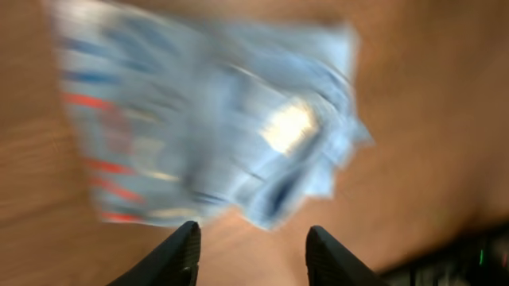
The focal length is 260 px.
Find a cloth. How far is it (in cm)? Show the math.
Position in the image: (211, 102)
Endpoints: (69, 107), (368, 134)
Size in the image = √((368 - 69)² + (134 - 107)²) = 300 px
Real size ≈ 29.2 cm
Distance from the camera = focal length · real size / size in the image = 260 · 29.2 / 300 = 25.3 cm
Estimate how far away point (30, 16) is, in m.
0.184
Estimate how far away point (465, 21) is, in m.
0.257
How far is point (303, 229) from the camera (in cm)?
32.6
